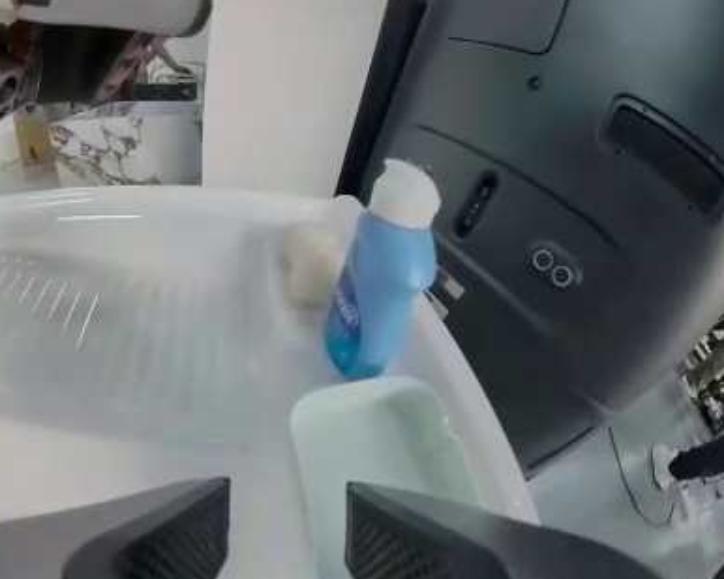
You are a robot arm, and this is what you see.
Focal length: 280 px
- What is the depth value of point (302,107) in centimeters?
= 42
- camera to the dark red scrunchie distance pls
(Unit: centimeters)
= dark red scrunchie not visible
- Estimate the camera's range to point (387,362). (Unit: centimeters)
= 16
